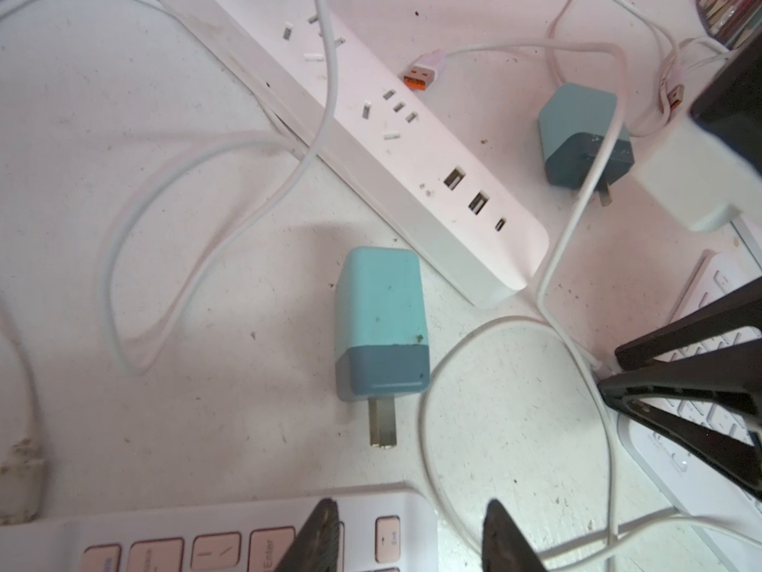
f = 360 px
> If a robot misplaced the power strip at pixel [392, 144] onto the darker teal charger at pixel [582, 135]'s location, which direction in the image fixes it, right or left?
left
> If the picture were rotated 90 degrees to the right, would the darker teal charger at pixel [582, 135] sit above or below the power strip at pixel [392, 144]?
below
